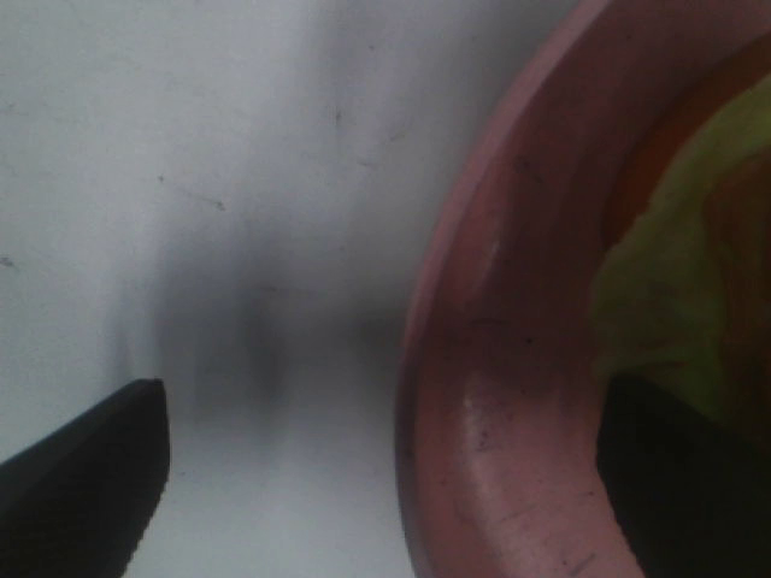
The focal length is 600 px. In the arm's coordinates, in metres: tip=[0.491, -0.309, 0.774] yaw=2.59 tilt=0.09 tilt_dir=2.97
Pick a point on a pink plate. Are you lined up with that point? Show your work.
Pink plate: pixel (482, 361)
Spot straight below the gripper: (377, 376)
Error right in the picture ≈ 0.021 m
Error up in the picture ≈ 0.010 m
Picture right, in the arm's axes = (cos(yaw), sin(yaw)) = (cos(2.59), sin(2.59)) = (-0.852, 0.524)
Picture up, in the arm's axes = (-sin(yaw), cos(yaw)) = (-0.524, -0.852)
Move = error right * picture right + error up * picture up = 0.021 * (-0.852, 0.524) + 0.010 * (-0.524, -0.852) = (-0.023, 0.002) m
Goal = tip + move = (0.491, -0.309) + (-0.023, 0.002) = (0.468, -0.307) m
Distance to move = sqrt((-0.023)^2 + 0.002^2) = 0.023 m
Lined up (within 0.02 m)? 0.023 >= 0.02, so no
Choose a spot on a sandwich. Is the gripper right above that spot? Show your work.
Sandwich: pixel (675, 276)
Spot straight below the gripper: (377, 376)
Error right in the picture ≈ 0.053 m
Error up in the picture ≈ 0.032 m
Picture right, in the arm's axes = (cos(yaw), sin(yaw)) = (cos(2.59), sin(2.59)) = (-0.852, 0.524)
Picture up, in the arm's axes = (-sin(yaw), cos(yaw)) = (-0.524, -0.852)
Move = error right * picture right + error up * picture up = 0.053 * (-0.852, 0.524) + 0.032 * (-0.524, -0.852) = (-0.062, 0.001) m
Goal = tip + move = (0.491, -0.309) + (-0.062, 0.001) = (0.429, -0.308) m
Distance to move = sqrt((-0.062)^2 + 0.001^2) = 0.062 m
Lined up (within 0.02 m)? 0.062 >= 0.02, so no
